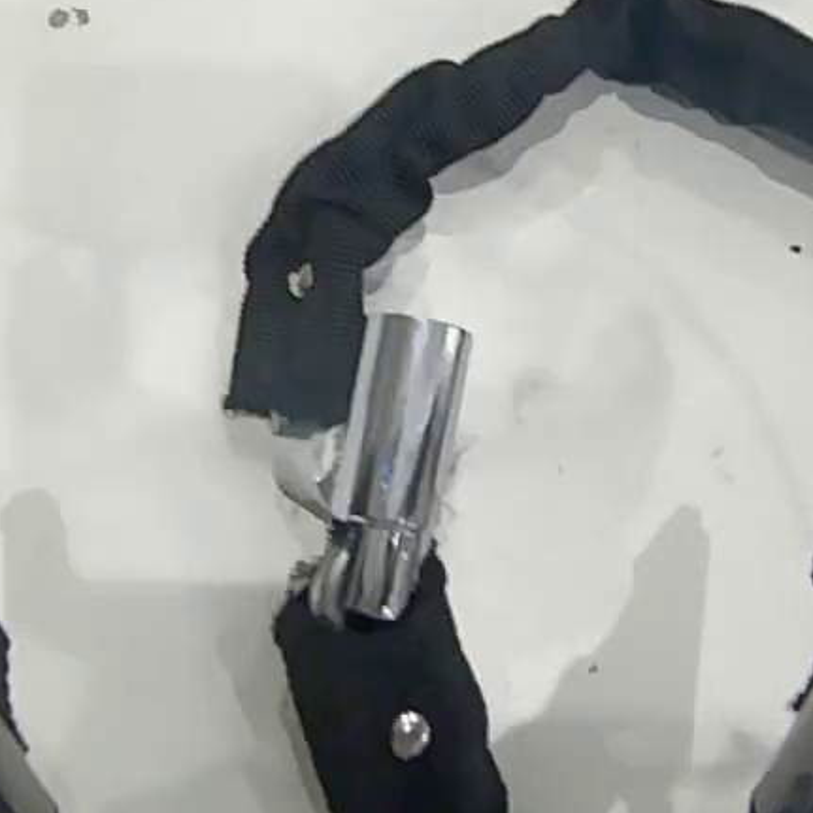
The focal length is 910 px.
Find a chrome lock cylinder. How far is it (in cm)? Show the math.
Position in the image: (400, 455)
Opposite edges: (352, 617), (422, 319)
Apparent span = sqrt((422 - 352)^2 + (617 - 319)^2) = 306 px
Physical span: about 4.9 cm
Depth = focal length * physical span / apparent span = 910 * 4.9 / 306 = 14.6 cm
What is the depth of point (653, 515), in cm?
17.8
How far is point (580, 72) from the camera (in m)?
0.194
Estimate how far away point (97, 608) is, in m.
0.168
